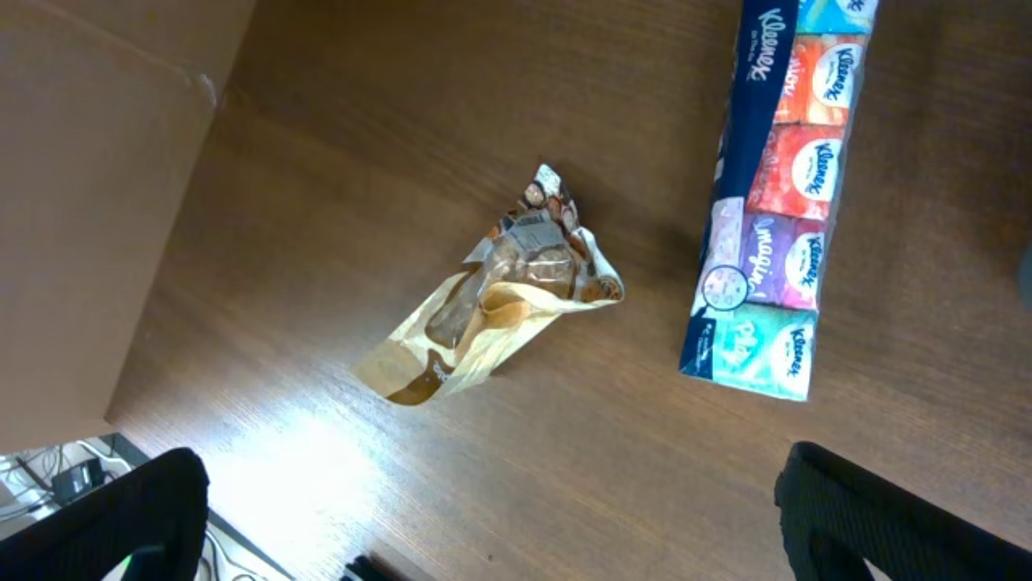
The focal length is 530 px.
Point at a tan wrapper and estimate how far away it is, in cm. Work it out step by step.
Position in the image: (539, 275)
Edge pixels: (425, 401), (584, 229)
Size in the image = √((584 − 425)² + (401 − 229)²) = 234 px
Physical size ≈ 16.8 cm
Distance from the camera = focal length × physical size / size in the image = 530 × 16.8 / 234 = 38.1 cm
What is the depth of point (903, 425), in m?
0.329
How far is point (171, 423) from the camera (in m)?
0.545
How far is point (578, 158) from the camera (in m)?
0.411
